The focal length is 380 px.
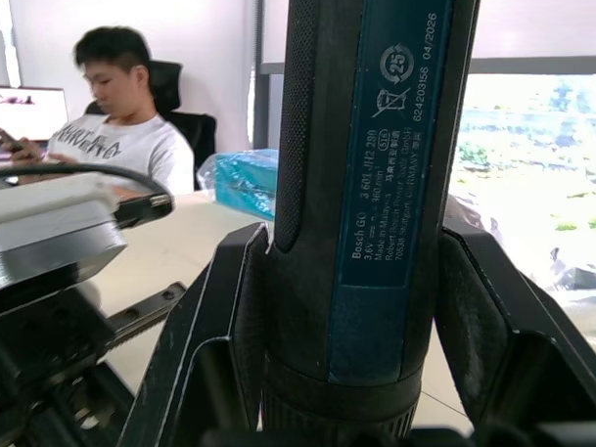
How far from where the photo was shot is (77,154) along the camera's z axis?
1022 mm

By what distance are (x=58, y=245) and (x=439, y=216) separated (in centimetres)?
9.9

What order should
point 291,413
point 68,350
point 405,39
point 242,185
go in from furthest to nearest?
point 242,185
point 68,350
point 291,413
point 405,39

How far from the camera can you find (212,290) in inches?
2.67

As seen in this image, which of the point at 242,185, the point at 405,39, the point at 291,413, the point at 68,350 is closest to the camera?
the point at 405,39

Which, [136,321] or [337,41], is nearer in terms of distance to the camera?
[337,41]

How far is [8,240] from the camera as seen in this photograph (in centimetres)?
9.8

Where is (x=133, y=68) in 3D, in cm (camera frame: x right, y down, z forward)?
(-43.1, -40.5, 98.9)

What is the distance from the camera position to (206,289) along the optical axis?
0.068 metres

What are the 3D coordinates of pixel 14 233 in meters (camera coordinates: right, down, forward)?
(-0.074, 0.003, 0.099)

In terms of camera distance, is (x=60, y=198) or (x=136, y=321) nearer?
(x=60, y=198)

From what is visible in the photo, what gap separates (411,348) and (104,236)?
9.0 centimetres

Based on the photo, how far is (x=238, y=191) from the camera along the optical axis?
26.56 inches

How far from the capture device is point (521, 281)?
6.5 centimetres

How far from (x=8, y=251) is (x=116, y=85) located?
104.0 centimetres

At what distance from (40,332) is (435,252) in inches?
4.71

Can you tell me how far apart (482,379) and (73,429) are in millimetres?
117

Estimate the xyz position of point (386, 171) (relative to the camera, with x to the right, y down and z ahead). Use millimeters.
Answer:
(15, -9, 67)

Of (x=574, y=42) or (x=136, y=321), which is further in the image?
(x=574, y=42)

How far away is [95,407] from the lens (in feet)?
0.410

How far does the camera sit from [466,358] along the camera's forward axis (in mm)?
70

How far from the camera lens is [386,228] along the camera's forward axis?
70 millimetres

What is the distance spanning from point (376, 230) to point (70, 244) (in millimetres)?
86
